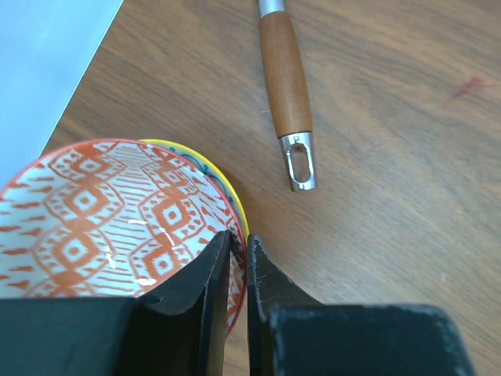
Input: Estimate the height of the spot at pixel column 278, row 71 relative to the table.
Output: 20 millimetres.
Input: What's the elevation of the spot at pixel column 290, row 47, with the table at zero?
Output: 16 millimetres.
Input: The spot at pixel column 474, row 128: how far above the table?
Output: 0 millimetres.
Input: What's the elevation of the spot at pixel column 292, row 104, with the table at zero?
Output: 22 millimetres.
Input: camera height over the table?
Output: 213 millimetres.
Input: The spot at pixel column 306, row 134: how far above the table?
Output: 24 millimetres.
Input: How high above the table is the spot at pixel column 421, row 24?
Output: 0 millimetres.
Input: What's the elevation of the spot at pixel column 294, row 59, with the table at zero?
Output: 17 millimetres.
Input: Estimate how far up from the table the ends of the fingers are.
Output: 70 millimetres.
